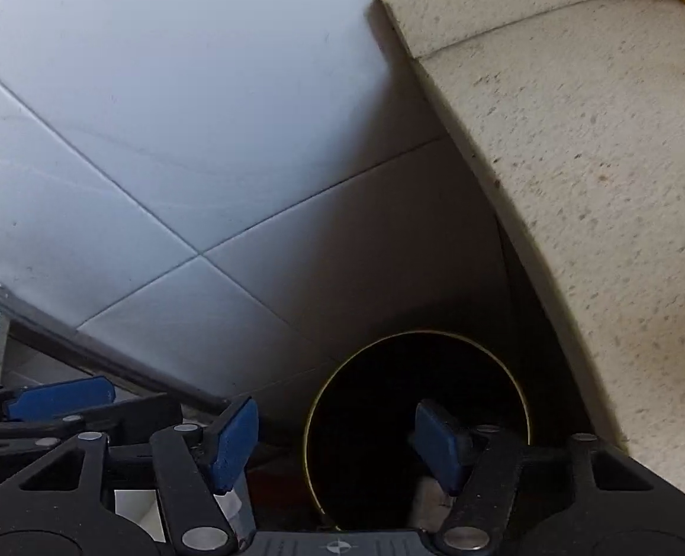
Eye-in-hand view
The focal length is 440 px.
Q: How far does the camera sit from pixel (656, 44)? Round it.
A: 6 inches
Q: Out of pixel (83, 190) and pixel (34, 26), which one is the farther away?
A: Pixel (83, 190)
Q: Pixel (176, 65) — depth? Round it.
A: 8 inches
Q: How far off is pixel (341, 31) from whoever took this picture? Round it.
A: 9 inches
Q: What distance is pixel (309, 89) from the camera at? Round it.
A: 10 inches
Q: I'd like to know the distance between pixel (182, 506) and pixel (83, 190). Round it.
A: 10 inches
